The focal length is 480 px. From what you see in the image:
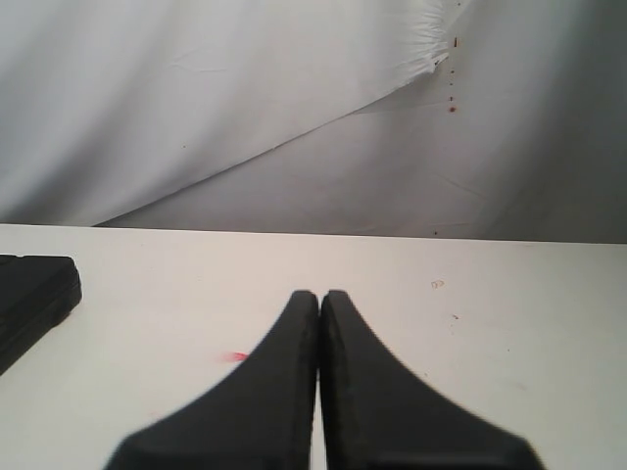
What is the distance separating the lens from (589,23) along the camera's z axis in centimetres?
79.6

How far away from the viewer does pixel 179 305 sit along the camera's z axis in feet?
1.820

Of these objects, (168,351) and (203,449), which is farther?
(168,351)

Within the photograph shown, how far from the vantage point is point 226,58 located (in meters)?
0.871

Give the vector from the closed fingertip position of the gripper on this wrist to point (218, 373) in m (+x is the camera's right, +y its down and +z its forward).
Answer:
(-0.088, 0.112, 0.325)

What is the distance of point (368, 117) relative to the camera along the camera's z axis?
2.932 feet

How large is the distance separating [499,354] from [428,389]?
16.90 inches

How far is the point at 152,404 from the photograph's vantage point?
1.354ft

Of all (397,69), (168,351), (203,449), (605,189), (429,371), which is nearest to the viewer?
(203,449)

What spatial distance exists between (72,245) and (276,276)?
1.075ft

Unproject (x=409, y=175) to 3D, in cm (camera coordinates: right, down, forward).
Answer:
(18.8, -7.5, 93.2)

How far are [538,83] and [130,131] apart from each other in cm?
75.1

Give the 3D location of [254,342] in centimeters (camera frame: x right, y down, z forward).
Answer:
(-5.9, 12.8, 48.7)

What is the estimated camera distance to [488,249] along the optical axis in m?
0.663

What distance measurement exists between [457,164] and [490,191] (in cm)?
8.7

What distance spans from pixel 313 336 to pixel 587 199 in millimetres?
978

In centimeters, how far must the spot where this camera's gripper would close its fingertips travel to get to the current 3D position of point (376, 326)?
39.8

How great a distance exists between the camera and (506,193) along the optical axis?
929 millimetres

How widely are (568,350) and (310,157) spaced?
1.920 ft

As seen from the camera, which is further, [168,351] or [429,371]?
[168,351]

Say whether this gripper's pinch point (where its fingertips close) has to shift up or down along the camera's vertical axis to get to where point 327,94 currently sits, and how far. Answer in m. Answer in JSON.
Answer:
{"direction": "up", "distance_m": 0.253}

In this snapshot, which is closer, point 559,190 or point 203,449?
point 203,449

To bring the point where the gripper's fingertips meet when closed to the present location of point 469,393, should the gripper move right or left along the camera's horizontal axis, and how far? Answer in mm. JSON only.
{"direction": "right", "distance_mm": 132}

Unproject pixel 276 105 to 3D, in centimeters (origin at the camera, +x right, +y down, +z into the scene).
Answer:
(-6.7, -20.4, 89.8)

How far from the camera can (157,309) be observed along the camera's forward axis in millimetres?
548

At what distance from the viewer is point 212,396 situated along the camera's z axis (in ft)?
0.228

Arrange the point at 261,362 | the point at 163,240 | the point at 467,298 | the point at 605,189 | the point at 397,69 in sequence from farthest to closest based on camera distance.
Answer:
the point at 605,189, the point at 397,69, the point at 163,240, the point at 467,298, the point at 261,362
